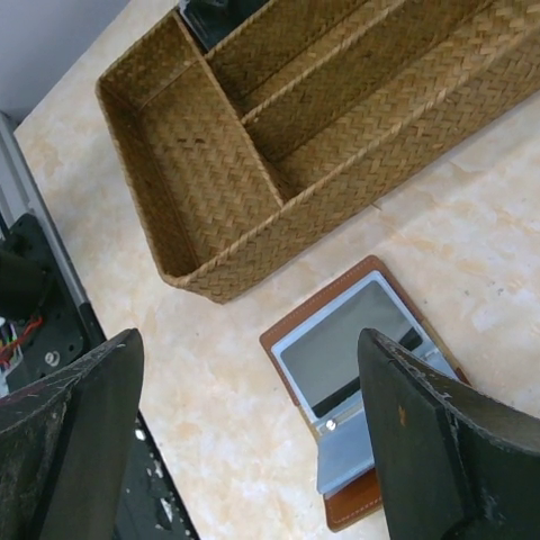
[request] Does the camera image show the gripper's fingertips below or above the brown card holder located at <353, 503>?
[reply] Above
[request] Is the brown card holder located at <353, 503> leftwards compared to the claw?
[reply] No
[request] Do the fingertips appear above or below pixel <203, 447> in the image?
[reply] Above
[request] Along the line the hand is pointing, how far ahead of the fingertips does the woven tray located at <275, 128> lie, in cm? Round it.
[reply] 24
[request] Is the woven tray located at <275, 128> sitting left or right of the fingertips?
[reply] right
